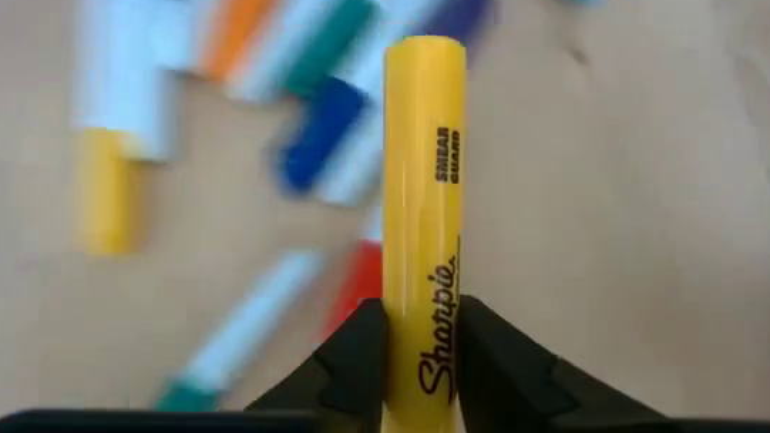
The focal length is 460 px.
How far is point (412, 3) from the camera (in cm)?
14.1
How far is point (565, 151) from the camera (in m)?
0.15
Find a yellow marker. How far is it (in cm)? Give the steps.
Location: (424, 61)
Opposite edges: (383, 261), (459, 263)
Size in pixels = √((459 - 383)² + (263 - 261)²) = 76 px
Physical size ≈ 1.5 cm
Distance = focal length × physical size / size in pixels = 460 × 1.5 / 76 = 9.1 cm
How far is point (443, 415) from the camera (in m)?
0.09
